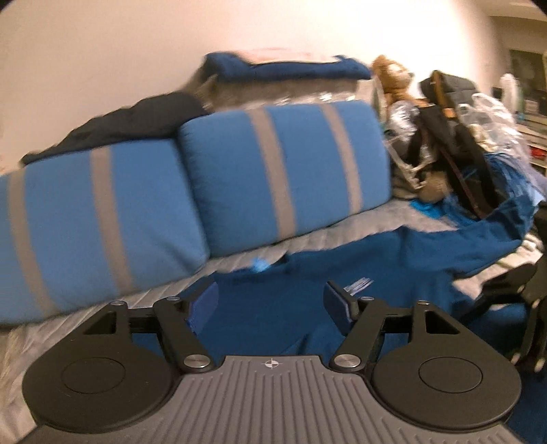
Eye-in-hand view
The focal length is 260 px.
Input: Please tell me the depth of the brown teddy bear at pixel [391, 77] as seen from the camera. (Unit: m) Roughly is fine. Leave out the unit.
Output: 0.81
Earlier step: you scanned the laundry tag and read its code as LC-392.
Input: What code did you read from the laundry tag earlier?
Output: The laundry tag's code was LC-392.
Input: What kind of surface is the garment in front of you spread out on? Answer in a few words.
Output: A bed with a patterned sheet
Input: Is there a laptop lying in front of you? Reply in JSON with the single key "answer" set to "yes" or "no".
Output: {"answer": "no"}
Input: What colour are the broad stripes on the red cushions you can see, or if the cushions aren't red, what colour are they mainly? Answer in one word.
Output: Blue
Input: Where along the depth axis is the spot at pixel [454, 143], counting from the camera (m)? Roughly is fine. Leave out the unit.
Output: 0.61
